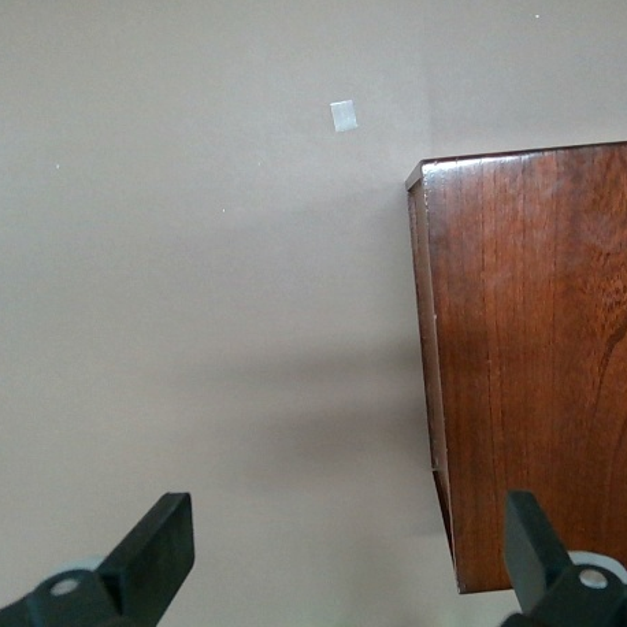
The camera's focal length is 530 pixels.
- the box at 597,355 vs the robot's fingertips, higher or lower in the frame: Higher.
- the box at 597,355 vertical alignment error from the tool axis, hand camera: 0.003 metres up.
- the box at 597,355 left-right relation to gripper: Right.
